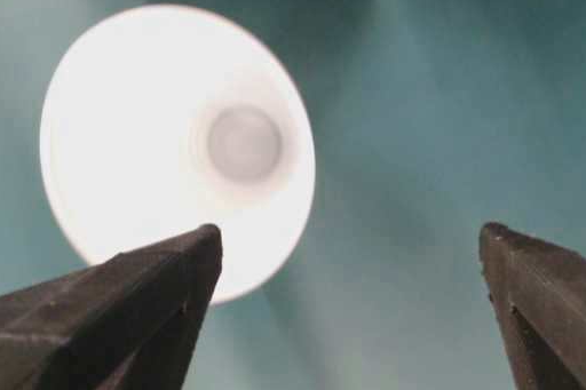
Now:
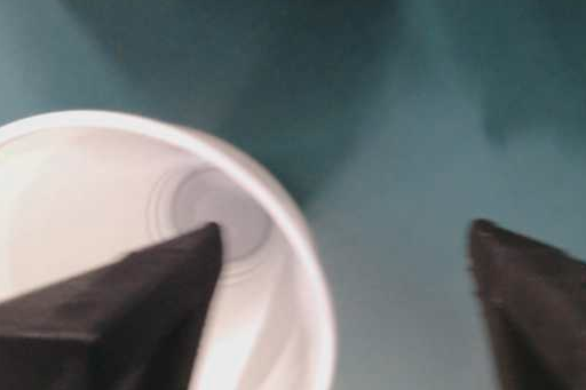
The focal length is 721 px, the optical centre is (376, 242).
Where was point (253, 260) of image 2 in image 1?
[267, 180]
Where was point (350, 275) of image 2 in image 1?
[341, 191]
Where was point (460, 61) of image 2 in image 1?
[416, 26]
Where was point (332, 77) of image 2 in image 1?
[324, 40]
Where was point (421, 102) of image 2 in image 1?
[389, 57]
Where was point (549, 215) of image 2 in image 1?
[489, 140]
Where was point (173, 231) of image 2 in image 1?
[208, 159]
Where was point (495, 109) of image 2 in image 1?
[443, 60]
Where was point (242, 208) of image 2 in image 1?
[259, 141]
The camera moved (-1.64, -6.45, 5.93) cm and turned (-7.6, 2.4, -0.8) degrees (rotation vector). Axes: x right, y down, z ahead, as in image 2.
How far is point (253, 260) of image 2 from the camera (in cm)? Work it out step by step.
In image 1: (267, 180)
Lens distortion: small
Corrected for the turn = (267, 180) rotated by (7.6, -2.4, 0.8) degrees = (235, 79)
Parallax in y = 79 - 260 = -181 px
Pixels from centre = 79 - 242 = -163 px
Depth = (focal length * move down - pixels from centre * move ahead) / parallax = (721 * (-6.45) - (-163) * 5.93) / (-181) = (-4650.45 - (-966.59)) / (-181) = -3683.86 / (-181) = 20.4 cm
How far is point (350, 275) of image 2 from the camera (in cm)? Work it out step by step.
In image 1: (341, 191)
Lens distortion: small
Corrected for the turn = (341, 191) rotated by (7.6, -2.4, 0.8) degrees = (311, 92)
Parallax in y = 92 - 275 = -183 px
Pixels from centre = 92 - 242 = -150 px
Depth = (focal length * move down - pixels from centre * move ahead) / parallax = (721 * (-6.45) - (-150) * 5.93) / (-183) = (-4650.45 - (-889.5)) / (-183) = -3760.95 / (-183) = 20.6 cm
